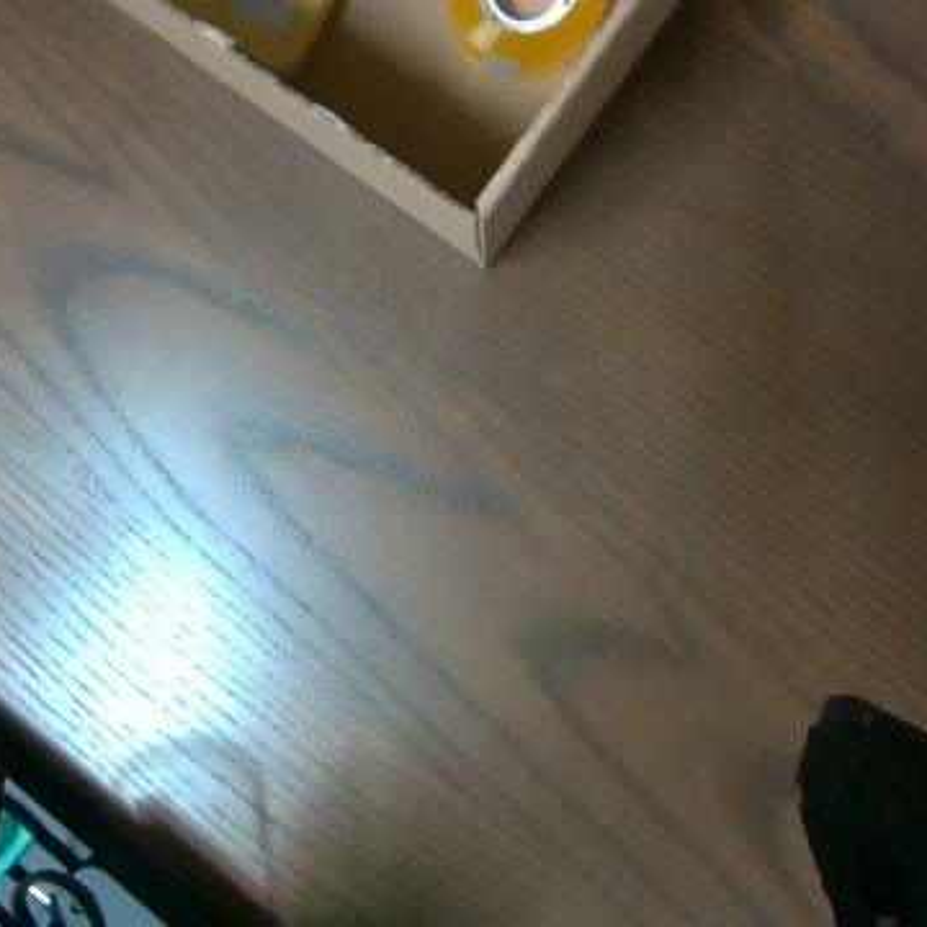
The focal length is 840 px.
side shift to align with the yellow tape roll @ (526, 47): 45 millimetres right
the yellow tape roll @ (526, 47) depth along approach from fingertips: 240 millimetres
